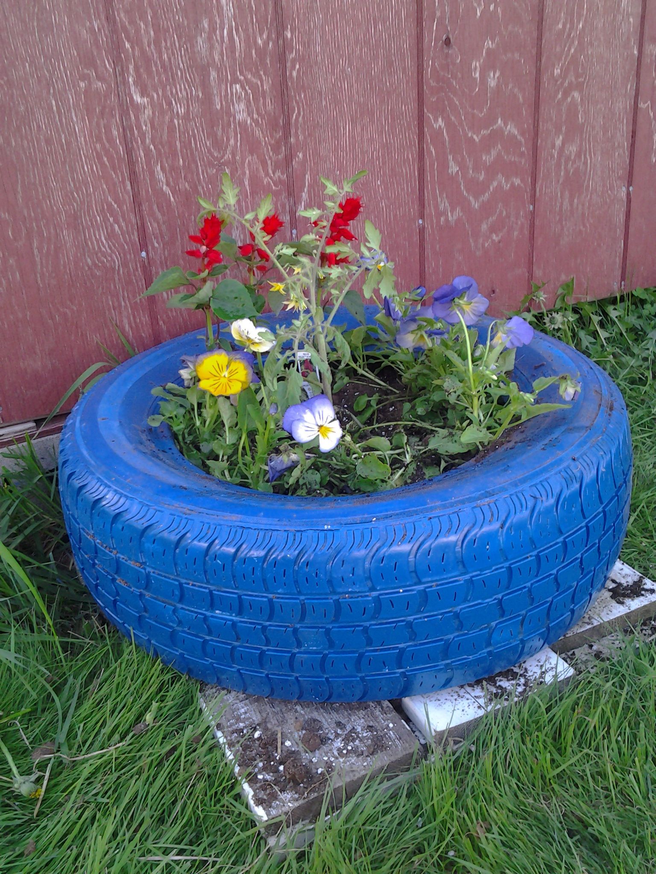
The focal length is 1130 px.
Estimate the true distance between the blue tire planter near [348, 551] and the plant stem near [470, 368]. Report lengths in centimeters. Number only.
32.5
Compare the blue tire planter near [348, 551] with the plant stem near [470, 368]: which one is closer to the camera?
blue tire planter
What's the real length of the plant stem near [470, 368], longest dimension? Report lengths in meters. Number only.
0.140
